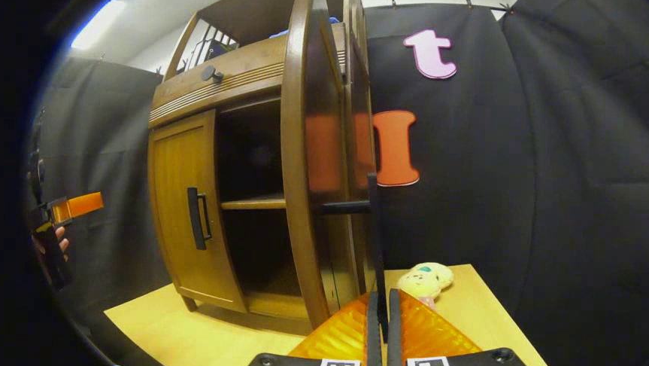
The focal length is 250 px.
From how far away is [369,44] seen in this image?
16.56 inches

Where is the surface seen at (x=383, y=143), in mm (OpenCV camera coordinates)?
(108, -85, 436)

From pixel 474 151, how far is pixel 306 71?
413 millimetres

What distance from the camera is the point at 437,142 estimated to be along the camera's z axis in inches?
16.29

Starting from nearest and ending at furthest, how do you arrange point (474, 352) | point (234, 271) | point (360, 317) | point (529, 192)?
1. point (474, 352)
2. point (360, 317)
3. point (234, 271)
4. point (529, 192)

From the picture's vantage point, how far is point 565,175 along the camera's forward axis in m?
0.284

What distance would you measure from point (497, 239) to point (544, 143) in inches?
10.20

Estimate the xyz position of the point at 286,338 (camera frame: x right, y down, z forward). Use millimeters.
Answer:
(-55, 197, 220)

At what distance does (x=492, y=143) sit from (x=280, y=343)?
51.8cm

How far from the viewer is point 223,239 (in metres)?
0.222

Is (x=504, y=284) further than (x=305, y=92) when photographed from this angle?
Yes

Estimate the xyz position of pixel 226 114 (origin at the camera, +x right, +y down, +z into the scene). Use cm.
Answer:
(-10.5, -7.9, 22.7)

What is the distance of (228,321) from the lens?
0.834 ft

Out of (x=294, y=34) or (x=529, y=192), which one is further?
(x=529, y=192)

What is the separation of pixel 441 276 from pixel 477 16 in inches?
26.46

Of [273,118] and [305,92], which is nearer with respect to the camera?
[305,92]

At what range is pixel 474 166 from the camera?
1.306ft

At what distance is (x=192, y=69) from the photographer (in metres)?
0.226

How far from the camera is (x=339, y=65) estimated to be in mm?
172

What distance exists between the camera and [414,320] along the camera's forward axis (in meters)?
0.089

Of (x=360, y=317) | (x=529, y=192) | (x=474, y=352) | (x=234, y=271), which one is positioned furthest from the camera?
(x=529, y=192)

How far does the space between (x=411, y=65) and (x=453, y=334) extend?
50.2 centimetres

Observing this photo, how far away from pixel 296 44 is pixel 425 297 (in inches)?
12.72
